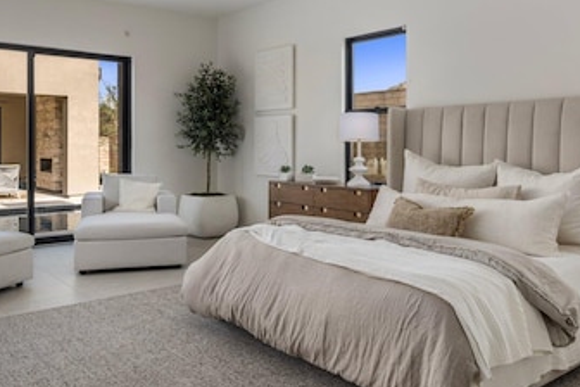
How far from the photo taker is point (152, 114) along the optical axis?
7.17 meters

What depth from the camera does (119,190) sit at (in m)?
5.86

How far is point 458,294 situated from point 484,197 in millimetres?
1547

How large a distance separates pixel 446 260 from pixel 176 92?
5.41 m

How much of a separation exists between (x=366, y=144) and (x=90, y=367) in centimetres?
365

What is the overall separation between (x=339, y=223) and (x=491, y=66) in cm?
196

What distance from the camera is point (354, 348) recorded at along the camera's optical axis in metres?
2.48

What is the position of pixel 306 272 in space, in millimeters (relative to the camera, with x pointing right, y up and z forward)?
(83, -402, 2880)

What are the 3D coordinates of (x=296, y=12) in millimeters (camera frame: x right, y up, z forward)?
(67, 2068, 6378)

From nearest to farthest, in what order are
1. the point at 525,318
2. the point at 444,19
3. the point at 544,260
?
1. the point at 525,318
2. the point at 544,260
3. the point at 444,19

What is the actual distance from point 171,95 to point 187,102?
37 centimetres

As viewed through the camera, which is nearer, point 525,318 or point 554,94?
point 525,318

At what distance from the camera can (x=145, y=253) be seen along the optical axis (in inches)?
203

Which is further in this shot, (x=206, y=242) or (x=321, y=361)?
(x=206, y=242)

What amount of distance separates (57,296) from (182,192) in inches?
130

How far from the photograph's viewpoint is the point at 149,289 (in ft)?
14.8

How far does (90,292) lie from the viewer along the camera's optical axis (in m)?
4.41

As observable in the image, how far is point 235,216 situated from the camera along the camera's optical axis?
23.4 feet

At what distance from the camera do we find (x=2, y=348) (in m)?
3.17

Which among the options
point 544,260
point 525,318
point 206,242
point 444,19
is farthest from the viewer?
point 206,242

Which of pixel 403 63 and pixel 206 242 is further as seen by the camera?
pixel 206 242

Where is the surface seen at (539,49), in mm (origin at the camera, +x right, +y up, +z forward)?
(1881, 1090, 4226)

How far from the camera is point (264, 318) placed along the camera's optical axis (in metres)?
3.00
